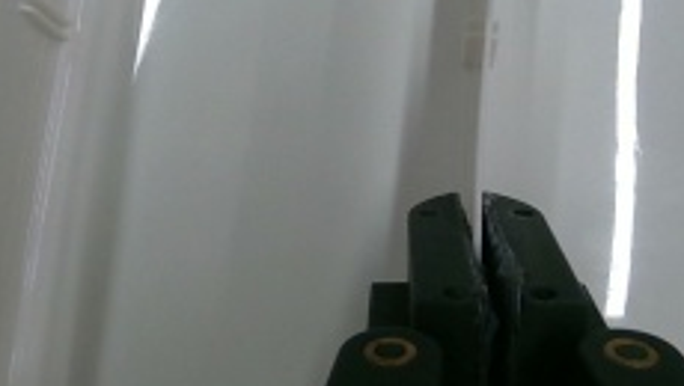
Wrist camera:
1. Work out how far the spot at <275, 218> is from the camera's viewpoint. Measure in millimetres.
approximately 195 millimetres
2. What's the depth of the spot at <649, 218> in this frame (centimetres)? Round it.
approximately 19 centimetres
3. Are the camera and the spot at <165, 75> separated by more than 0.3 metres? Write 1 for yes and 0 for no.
0
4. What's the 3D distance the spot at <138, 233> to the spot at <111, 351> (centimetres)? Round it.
approximately 3 centimetres
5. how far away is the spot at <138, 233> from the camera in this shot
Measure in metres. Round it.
approximately 0.20 metres
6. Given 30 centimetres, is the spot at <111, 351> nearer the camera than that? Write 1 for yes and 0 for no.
1
